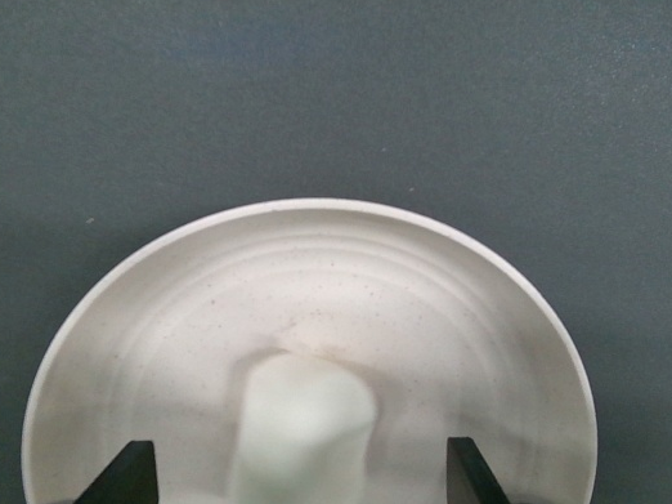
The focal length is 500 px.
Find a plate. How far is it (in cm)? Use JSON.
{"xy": [375, 289], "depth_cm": 18.0}
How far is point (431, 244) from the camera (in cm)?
16.1
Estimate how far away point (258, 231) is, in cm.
16.4
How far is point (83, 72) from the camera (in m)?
0.164
